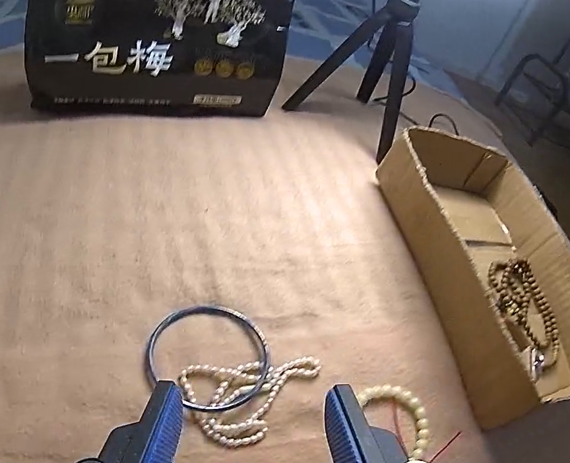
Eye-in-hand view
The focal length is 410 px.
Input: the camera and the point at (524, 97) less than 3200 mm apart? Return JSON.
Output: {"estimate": true}
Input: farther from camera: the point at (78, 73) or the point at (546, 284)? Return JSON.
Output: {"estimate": "point at (546, 284)"}
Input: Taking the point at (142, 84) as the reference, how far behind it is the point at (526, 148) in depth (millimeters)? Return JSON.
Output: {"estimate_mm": 1287}
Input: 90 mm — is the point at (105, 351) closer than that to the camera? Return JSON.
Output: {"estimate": false}
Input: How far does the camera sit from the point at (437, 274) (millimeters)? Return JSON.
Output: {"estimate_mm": 299}
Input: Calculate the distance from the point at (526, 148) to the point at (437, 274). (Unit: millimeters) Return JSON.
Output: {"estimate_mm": 1713}
